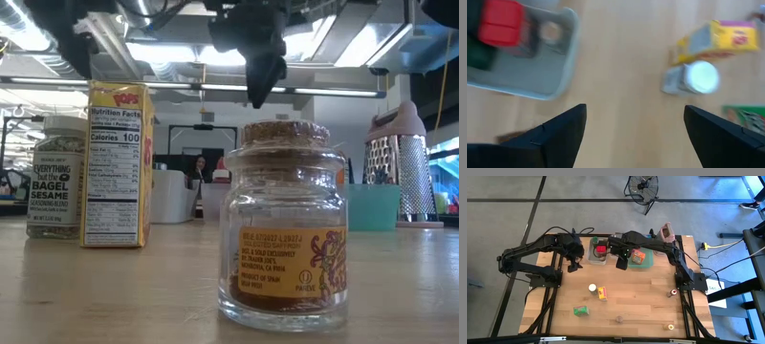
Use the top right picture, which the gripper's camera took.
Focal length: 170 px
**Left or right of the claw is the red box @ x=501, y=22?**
Left.

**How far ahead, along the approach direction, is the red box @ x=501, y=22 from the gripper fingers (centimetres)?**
14.7 cm.

